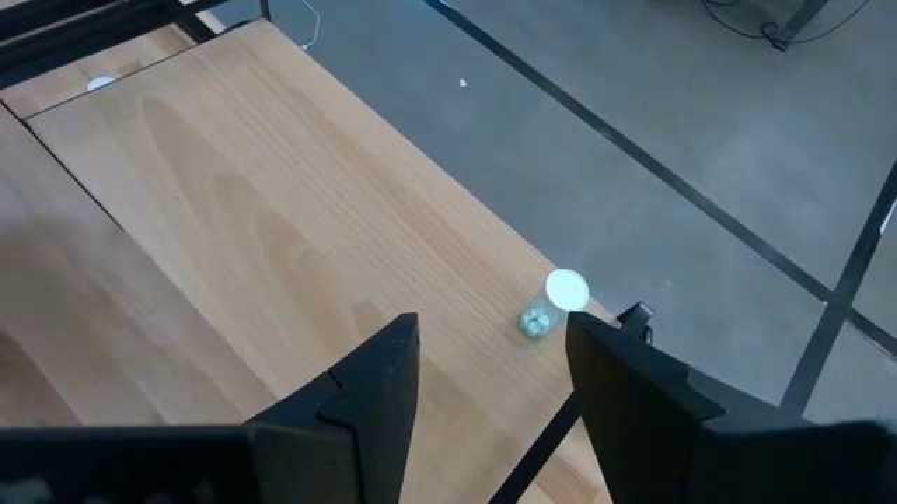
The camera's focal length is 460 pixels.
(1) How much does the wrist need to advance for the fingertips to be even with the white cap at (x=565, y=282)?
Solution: roughly 14.1 centimeters
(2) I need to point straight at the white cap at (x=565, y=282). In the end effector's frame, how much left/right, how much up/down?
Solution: 5.1 centimeters right, 5.2 centimeters down
